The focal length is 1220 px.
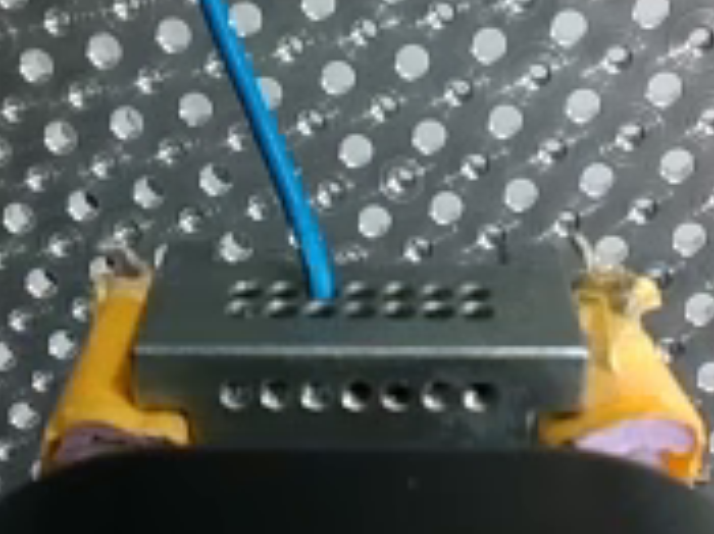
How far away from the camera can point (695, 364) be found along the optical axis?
33.1 centimetres

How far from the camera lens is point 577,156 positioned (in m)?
0.315

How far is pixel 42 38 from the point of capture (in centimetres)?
32.7

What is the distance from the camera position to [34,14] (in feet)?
1.067

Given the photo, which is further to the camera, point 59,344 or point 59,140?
point 59,344

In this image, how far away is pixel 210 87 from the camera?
12.78 inches

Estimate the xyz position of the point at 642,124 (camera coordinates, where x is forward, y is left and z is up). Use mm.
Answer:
(310, -72, 36)

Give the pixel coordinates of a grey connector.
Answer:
(357,344)

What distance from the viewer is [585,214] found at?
320mm

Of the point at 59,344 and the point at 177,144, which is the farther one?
the point at 59,344

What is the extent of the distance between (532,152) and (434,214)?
0.102 ft

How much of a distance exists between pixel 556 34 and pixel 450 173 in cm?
4.5

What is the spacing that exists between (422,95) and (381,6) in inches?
1.00

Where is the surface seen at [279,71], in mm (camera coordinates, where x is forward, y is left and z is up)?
(320, 20, 52)

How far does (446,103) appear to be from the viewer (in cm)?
31.6

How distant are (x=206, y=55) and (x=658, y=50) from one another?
116 millimetres

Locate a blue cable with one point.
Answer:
(222, 10)

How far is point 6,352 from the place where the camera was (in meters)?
0.365
